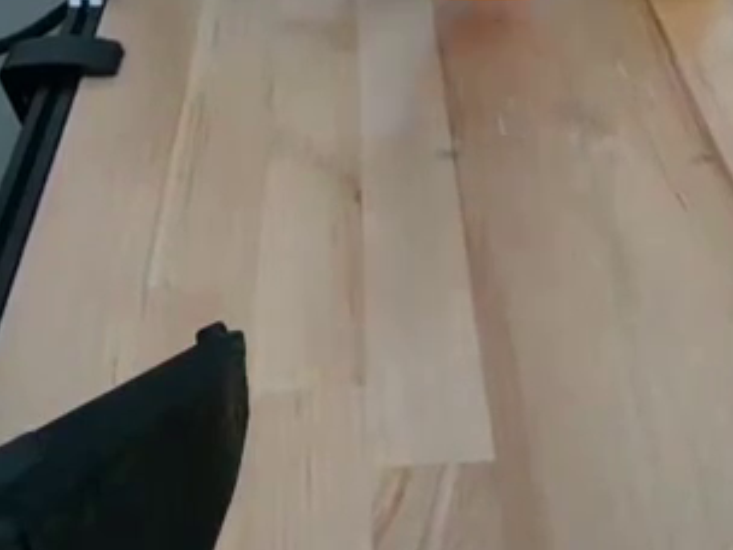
Question: How much farther off is the spot at 329,372 than the spot at 165,495? A rough figure will do.
Answer: 0.23 m behind.

Question: What is the true 3D distance from the spot at 153,256 to the spot at 722,452? A rough figure will do.
Answer: Somewhere around 0.25 m.

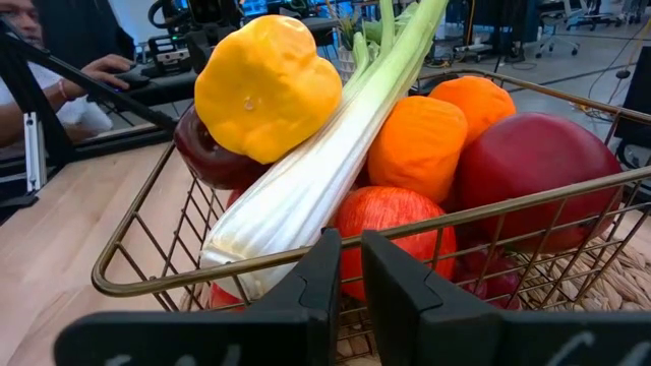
Question: What is the true 3D distance from the spot at 604,65 to the spot at 16,162? A rough figure will do.
Answer: Somewhere around 4.64 m.

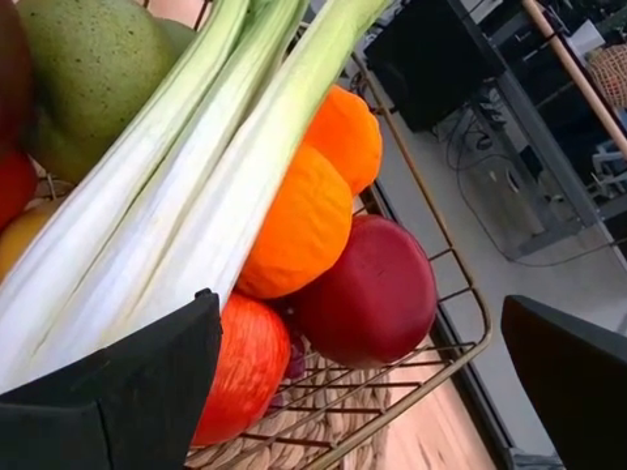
Question: What is the true 3D distance from the spot at 587,199 to the spot at 538,176? A rough figure will do.
Answer: Somewhere around 0.36 m.

